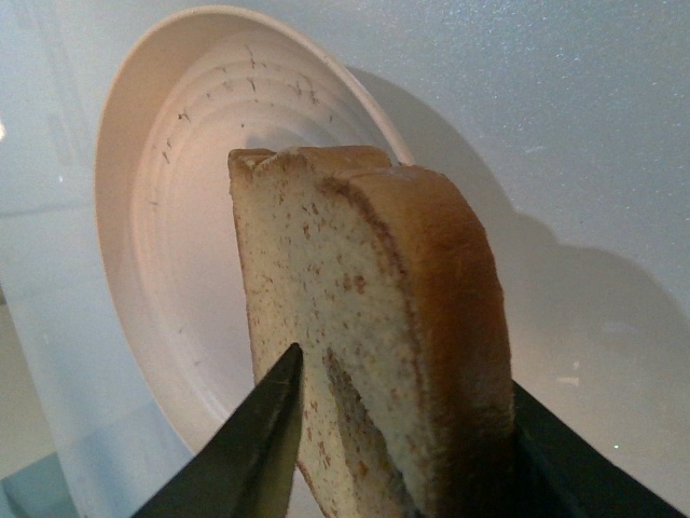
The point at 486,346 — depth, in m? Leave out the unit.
0.066
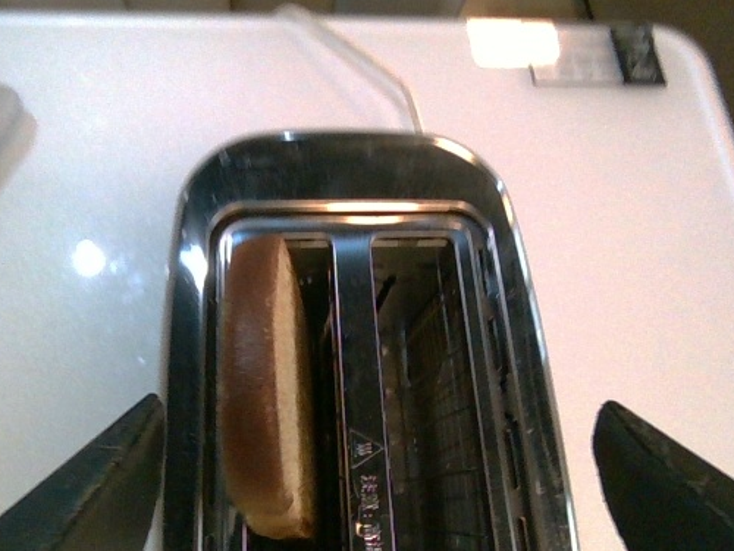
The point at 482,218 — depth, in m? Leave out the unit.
0.261
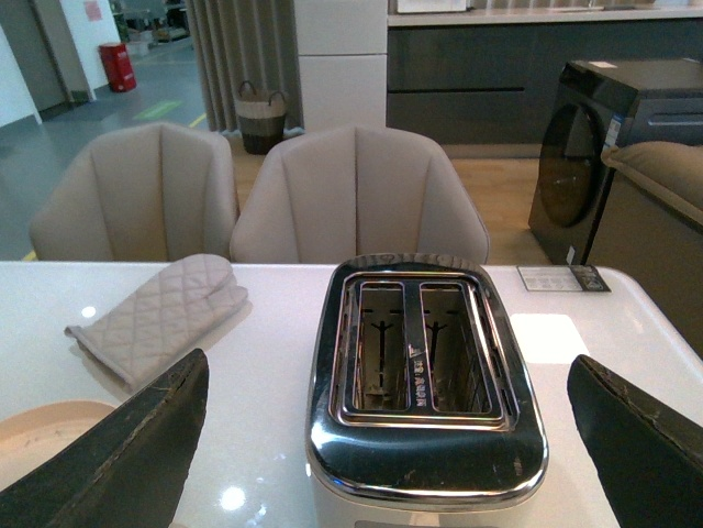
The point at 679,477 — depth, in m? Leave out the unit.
0.071
